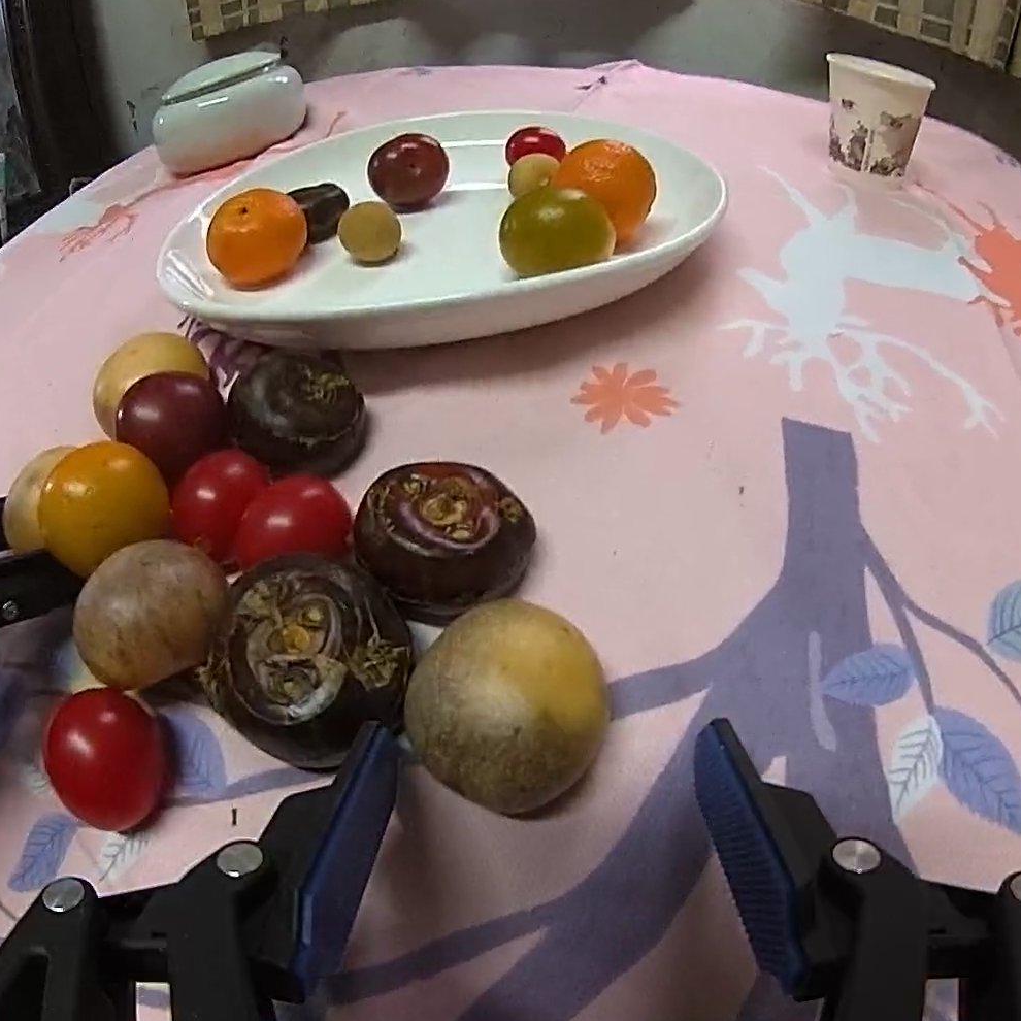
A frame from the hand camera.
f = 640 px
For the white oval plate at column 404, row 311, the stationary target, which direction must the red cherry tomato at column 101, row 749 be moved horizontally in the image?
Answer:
right
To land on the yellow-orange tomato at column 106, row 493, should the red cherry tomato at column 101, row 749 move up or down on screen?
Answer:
up
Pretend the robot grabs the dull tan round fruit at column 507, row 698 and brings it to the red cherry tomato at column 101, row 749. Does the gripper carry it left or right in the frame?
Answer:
left
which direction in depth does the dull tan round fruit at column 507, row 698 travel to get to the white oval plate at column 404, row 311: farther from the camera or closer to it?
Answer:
farther
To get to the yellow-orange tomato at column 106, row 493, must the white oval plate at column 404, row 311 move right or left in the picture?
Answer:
left
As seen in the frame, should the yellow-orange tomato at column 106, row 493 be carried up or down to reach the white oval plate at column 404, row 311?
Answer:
up
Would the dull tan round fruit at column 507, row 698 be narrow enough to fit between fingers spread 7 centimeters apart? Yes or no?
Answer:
yes
